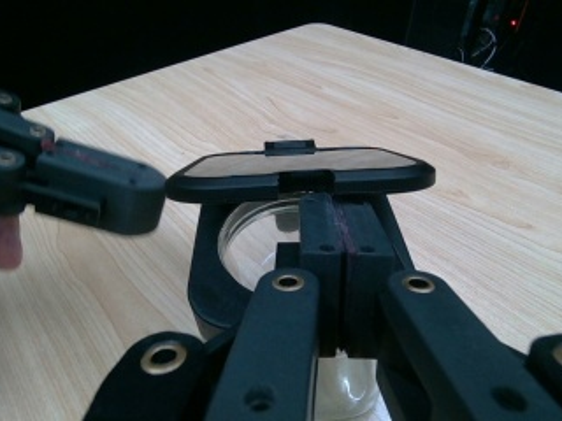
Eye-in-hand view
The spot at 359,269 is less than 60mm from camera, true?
Nope.
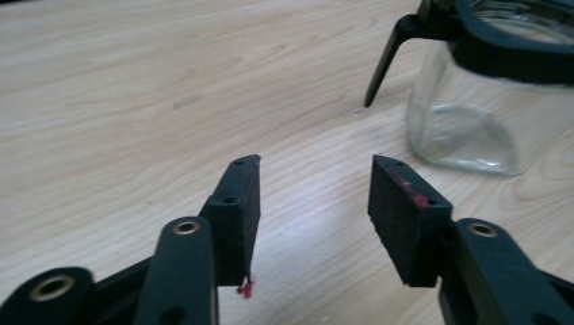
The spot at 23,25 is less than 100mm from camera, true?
Nope.
